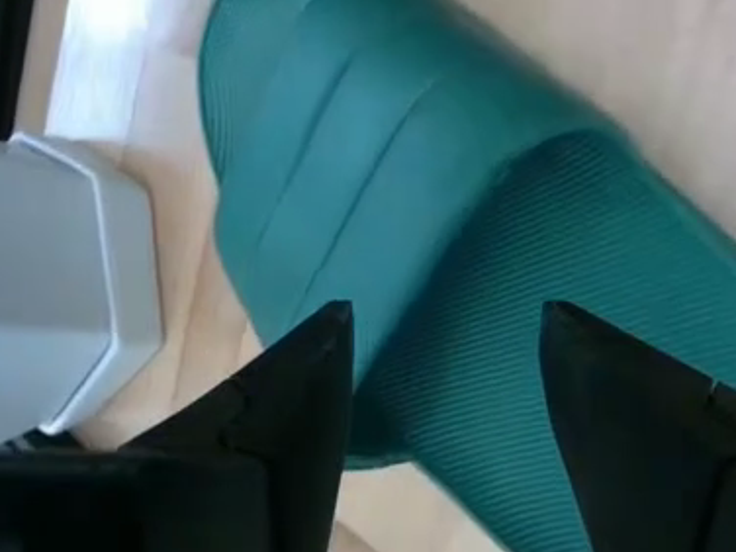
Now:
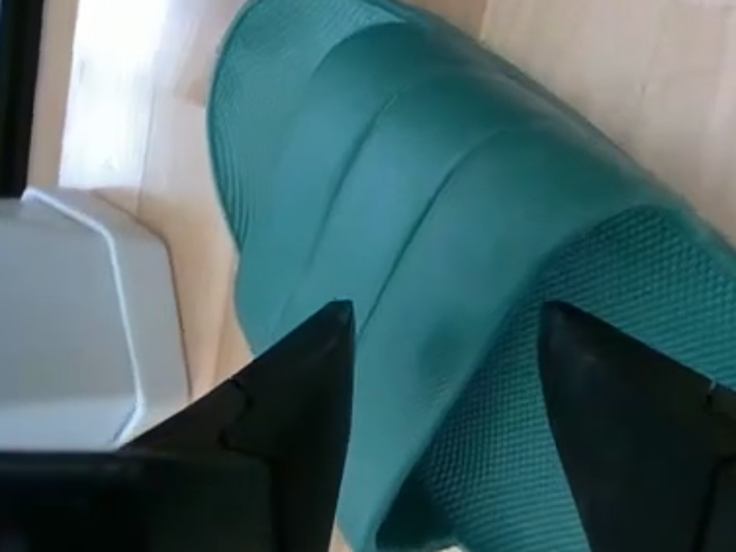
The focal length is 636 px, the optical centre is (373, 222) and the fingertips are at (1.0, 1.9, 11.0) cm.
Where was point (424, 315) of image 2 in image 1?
[385, 235]
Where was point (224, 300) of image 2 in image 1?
[203, 239]
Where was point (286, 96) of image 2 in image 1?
[273, 37]
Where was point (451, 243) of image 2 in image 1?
[412, 168]
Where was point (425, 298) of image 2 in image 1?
[387, 221]
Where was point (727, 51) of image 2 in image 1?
[678, 15]
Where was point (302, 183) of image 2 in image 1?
[282, 118]
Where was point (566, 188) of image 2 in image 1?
[514, 113]
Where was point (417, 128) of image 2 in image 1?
[396, 62]
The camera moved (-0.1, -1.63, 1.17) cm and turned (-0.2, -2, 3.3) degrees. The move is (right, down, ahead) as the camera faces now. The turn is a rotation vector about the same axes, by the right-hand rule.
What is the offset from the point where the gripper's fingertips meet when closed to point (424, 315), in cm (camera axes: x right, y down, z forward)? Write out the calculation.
Match in image 1: (385, 235)
Lens distortion: small
Without the rotation = (385, 235) rotated by (0.2, 2, -3.3) degrees = (408, 231)
Disparity in y = 231 - 315 = -84 px
Pixels from centre = 231 - 222 = 9 px
Depth = (focal length * move down - pixels from centre * move ahead) / disparity = (636 * (-1.63) - 9 * 1.17) / (-84) = (-1036.68 - 10.53) / (-84) = -1047.21 / (-84) = 12.5 cm
Right of the camera = (x - centre x) * depth / focal length = (424 - 373) * 12.5 / 636 = 1.0 cm
Down from the camera = (y - centre y) * depth / focal length = (315 - 222) * 12.5 / 636 = 1.8 cm
From the fingertips = (right, down, depth) - fingertips = (1.0, 1.8, 12.5) - (1.0, 1.9, 11.0) = (0.0, -0.1, 1.5) cm
Would closing now pinch that exact spot? maybe
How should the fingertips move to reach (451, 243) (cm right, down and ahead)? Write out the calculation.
Match in image 1: (412, 168)
Lens distortion: small
Without the rotation = (412, 168) rotated by (0.2, 2, -3.3) degrees = (431, 163)
Disparity in y = 163 - 243 = -80 px
Pixels from centre = 163 - 222 = -59 px
Depth = (focal length * move down - pixels from centre * move ahead) / disparity = (636 * (-1.63) - (-59) * 1.17) / (-80) = (-1036.68 - (-69.03)) / (-80) = -967.65 / (-80) = 12.1 cm
Right of the camera = (x - centre x) * depth / focal length = (451 - 373) * 12.1 / 636 = 1.5 cm
Down from the camera = (y - centre y) * depth / focal length = (243 - 222) * 12.1 / 636 = 0.4 cm
From the fingertips = (right, down, depth) - fingertips = (1.5, 0.4, 12.1) - (1.0, 1.9, 11.0) = (0.5, -1.5, 1.1) cm
Would closing now pinch that exact spot? no
